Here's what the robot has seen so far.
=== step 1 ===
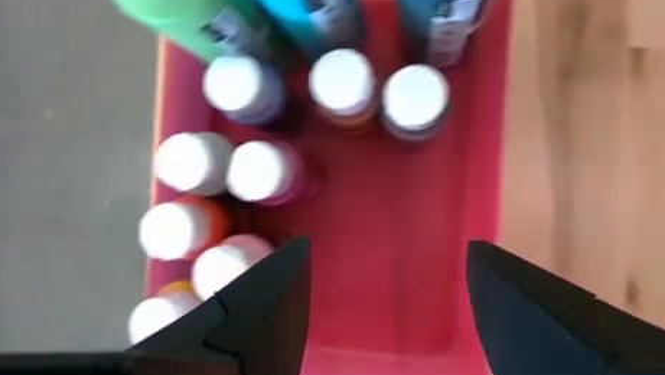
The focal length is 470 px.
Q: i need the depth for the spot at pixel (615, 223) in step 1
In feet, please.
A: about 0.9 ft
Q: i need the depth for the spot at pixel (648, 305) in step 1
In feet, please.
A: about 0.9 ft
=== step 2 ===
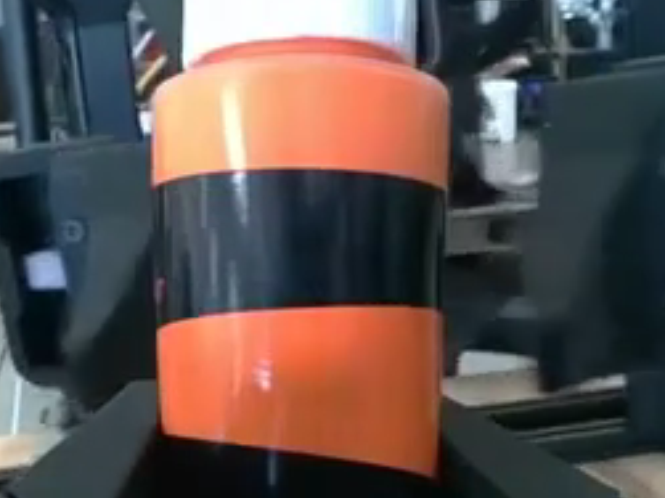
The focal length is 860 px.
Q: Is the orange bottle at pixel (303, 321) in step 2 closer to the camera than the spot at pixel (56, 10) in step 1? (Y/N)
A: Y
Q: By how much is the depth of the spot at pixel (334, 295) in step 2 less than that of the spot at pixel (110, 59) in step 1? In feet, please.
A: 3.9 ft
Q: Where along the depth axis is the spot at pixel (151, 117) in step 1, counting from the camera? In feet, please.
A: about 4.1 ft
